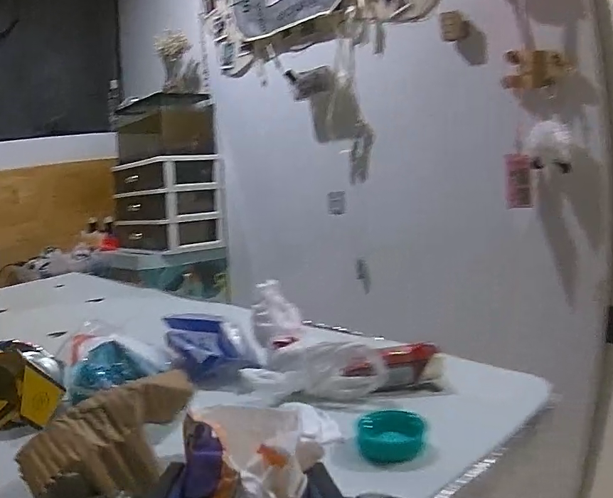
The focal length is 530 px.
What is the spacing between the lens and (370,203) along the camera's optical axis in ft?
4.070

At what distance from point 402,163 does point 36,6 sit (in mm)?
1594

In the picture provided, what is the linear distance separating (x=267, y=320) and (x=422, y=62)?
0.806 m

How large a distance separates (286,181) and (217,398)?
1047mm

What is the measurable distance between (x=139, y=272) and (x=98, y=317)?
723mm

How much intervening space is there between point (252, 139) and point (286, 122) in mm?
152

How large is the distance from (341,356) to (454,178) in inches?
29.22

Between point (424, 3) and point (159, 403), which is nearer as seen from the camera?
point (159, 403)

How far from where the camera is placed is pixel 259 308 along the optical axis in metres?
0.508

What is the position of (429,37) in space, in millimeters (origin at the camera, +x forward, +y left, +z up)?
(1057, -266, 460)

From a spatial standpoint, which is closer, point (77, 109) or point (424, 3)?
point (424, 3)

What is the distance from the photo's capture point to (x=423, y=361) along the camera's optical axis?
17.15 inches

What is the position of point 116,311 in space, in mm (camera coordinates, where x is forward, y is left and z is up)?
(813, 305, -96)

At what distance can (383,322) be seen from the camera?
124.9 cm

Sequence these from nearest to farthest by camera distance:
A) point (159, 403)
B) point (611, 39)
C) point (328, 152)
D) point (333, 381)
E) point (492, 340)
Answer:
point (159, 403), point (333, 381), point (611, 39), point (492, 340), point (328, 152)

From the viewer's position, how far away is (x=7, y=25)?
1672mm

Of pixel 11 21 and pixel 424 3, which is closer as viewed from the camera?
pixel 424 3

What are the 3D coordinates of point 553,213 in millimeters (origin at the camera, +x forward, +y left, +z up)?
(916, -460, 82)

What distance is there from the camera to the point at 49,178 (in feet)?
5.802

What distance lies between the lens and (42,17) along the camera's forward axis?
177.3 centimetres

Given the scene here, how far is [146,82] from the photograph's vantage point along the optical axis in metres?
1.903

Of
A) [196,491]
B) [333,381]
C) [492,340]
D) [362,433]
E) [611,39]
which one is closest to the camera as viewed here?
[196,491]

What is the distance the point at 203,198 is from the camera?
1.595m
